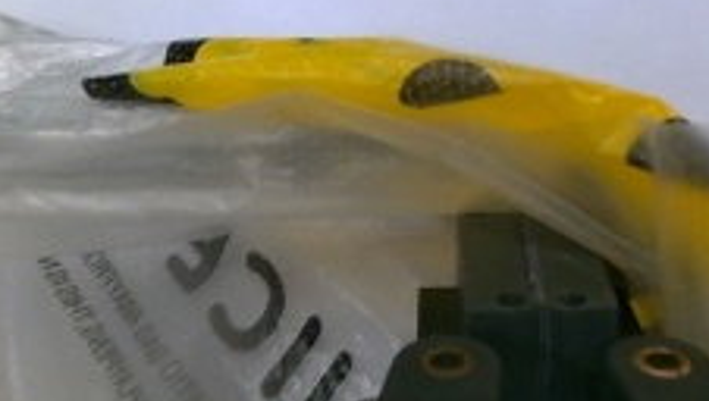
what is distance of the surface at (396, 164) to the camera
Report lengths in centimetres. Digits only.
11.4
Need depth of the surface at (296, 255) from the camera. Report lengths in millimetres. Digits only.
116
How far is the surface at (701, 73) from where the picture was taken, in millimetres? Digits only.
119
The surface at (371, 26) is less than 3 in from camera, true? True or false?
false
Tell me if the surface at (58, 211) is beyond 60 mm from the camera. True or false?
true
